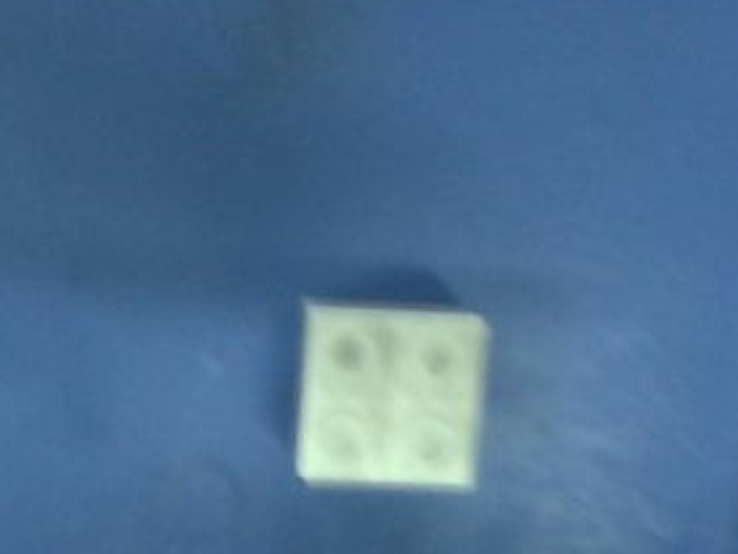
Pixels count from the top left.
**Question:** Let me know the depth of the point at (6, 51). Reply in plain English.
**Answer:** From the viewpoint of this photo, the point at (6, 51) is 9.8 inches away.

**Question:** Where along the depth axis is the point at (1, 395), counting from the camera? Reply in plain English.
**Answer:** The scene depth at the point at (1, 395) is 10.0 inches.

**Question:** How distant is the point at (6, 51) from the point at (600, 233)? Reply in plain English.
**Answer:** The direct distance between the point at (600, 233) and the point at (6, 51) works out to 5.0 inches.

